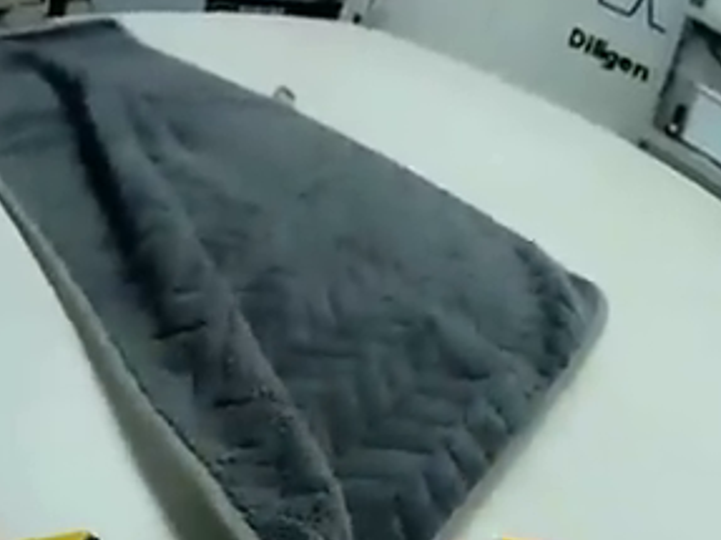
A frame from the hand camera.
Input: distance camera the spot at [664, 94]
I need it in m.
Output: 2.235 m
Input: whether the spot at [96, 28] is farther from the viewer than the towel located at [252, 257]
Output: yes
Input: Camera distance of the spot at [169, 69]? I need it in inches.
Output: 20.6 in
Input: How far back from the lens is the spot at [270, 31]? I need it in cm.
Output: 91.1 cm
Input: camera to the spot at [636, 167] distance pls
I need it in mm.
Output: 817 mm
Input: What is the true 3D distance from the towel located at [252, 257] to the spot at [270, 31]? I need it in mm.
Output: 789 mm
